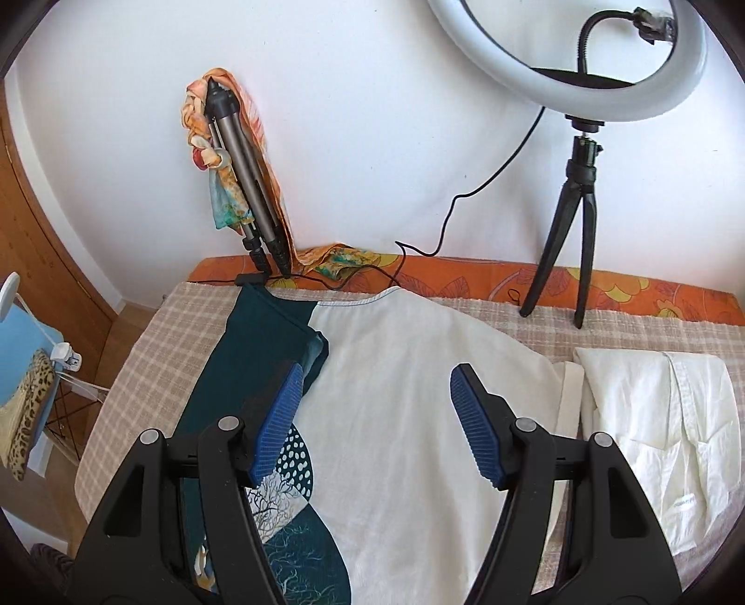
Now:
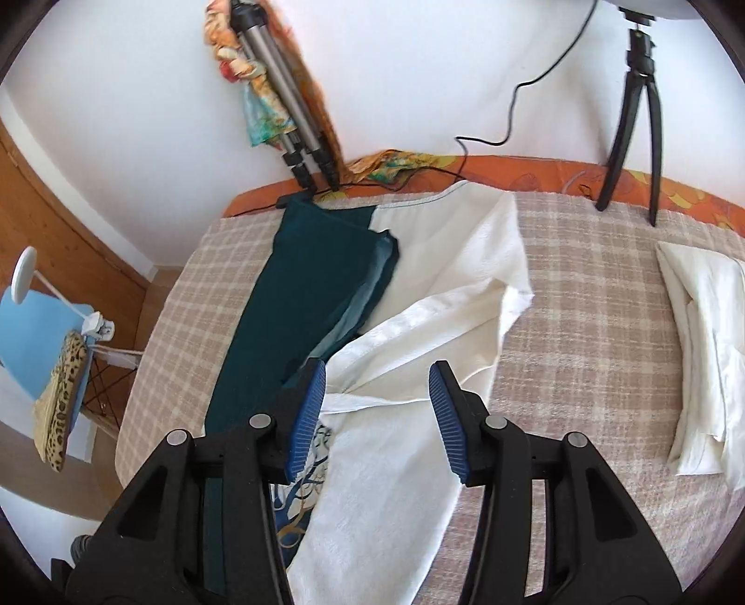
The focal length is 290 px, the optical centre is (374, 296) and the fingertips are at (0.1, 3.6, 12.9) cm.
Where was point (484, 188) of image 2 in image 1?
[412, 295]
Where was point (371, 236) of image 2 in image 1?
[308, 332]
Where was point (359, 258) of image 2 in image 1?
[297, 350]
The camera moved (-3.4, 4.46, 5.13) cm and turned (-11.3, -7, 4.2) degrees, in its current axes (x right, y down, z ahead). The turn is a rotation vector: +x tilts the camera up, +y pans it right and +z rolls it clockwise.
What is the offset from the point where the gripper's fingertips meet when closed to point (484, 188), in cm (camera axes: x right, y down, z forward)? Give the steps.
In image 1: (412, 295)
Lens distortion: too large to triangulate
Depth: about 28.2 cm
Right of the camera: about 11.9 cm
Down from the camera: about -11.7 cm
From the fingertips = (right, down, depth) - fingertips = (11.9, -11.7, 28.2) - (0.1, 3.6, 12.9) = (11.8, -15.3, 15.3) cm
Would the fingertips close on that exact spot? no
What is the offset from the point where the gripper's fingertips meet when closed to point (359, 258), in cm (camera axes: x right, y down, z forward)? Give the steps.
In image 1: (297, 350)
Lens distortion: too large to triangulate
Depth: about 29.1 cm
Right of the camera = (x - centre x) * depth / focal length = (359 - 374) * 29.1 / 290 = -1.5 cm
Down from the camera = (y - centre y) * depth / focal length = (258 - 296) * 29.1 / 290 = -3.8 cm
From the fingertips = (right, down, depth) - fingertips = (-1.5, -3.8, 29.1) - (0.1, 3.6, 12.9) = (-1.6, -7.4, 16.2) cm
Would the fingertips close on that exact spot? no
